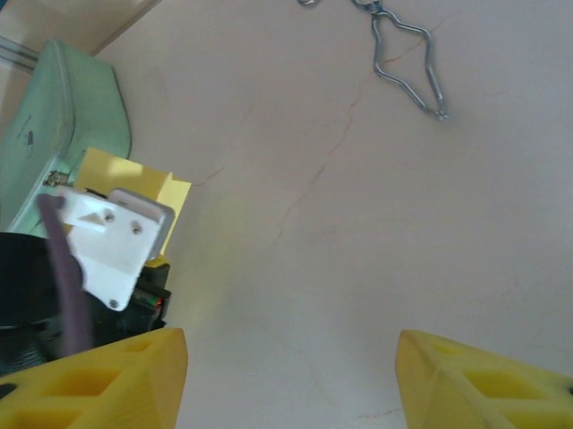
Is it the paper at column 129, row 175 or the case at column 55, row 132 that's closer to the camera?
The paper.
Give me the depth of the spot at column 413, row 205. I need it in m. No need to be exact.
~0.25 m.
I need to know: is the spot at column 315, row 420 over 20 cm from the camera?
Yes.
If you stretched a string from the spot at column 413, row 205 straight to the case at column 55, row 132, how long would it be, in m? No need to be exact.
~0.44 m.
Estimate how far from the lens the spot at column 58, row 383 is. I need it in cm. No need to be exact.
~7 cm.
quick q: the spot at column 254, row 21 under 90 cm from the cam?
Yes.
